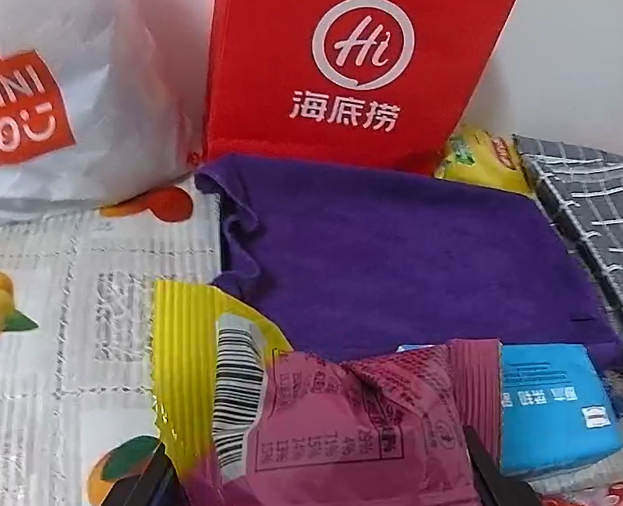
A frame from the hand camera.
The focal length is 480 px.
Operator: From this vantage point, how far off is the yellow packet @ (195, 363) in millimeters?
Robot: 93mm.
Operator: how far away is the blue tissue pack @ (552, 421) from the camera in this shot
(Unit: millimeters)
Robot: 247mm.
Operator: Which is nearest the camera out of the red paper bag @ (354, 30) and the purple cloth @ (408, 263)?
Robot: The red paper bag.
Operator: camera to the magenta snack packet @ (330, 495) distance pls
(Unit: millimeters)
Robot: 74mm.
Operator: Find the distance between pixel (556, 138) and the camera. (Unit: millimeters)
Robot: 628mm.
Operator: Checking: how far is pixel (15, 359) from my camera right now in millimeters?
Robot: 260mm.
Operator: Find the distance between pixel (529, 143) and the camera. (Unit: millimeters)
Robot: 536mm.
